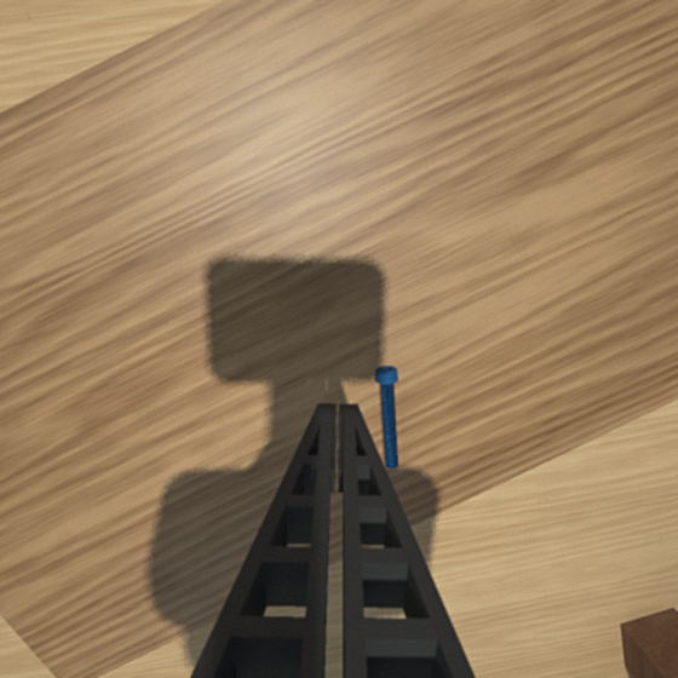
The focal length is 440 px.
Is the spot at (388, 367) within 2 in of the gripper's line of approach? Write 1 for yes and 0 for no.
1
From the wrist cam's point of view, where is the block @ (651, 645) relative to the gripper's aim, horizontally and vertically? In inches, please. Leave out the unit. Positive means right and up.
[6.2, -6.4]
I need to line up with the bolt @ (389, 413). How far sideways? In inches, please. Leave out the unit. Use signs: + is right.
0.8
